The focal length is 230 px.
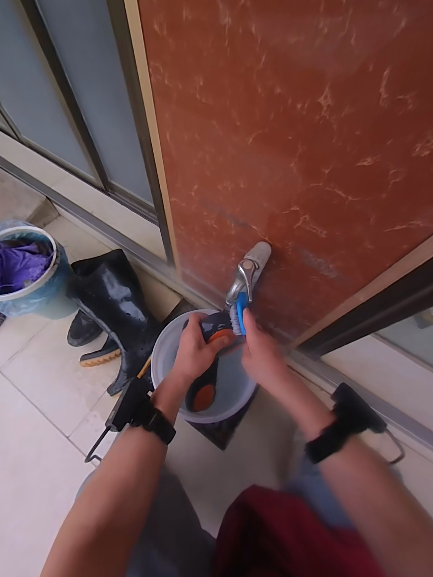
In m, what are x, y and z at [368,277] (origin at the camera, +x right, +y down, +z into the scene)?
(0.235, -0.017, 0.358)

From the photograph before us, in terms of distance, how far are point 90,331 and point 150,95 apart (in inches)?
30.73

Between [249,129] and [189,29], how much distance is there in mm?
115

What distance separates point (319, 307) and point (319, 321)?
5.5cm

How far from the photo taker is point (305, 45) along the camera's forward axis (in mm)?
207

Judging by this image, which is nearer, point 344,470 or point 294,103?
point 294,103

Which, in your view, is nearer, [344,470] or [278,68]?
[278,68]

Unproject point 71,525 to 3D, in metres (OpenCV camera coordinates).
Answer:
(-0.155, 0.253, 0.247)

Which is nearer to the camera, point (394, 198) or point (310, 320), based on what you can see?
point (394, 198)

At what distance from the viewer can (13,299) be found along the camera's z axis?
698 millimetres

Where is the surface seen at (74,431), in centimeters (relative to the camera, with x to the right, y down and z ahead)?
(-45.3, 45.4, 73.5)

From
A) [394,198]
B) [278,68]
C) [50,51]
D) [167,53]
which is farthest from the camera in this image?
[50,51]

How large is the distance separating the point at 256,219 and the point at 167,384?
0.319 meters

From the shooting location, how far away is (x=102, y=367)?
2.733 feet

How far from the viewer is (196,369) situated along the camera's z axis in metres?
0.398

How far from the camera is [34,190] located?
1.063m

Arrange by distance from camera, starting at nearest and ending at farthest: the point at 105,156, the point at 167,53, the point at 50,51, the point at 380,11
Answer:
1. the point at 380,11
2. the point at 167,53
3. the point at 50,51
4. the point at 105,156

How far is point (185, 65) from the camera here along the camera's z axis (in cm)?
28.0

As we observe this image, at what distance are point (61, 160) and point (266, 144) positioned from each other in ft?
3.842

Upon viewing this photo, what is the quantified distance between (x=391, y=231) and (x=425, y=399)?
0.744 metres

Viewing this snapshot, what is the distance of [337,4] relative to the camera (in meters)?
0.179

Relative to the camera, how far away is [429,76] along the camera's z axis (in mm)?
179

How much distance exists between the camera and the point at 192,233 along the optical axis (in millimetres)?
573
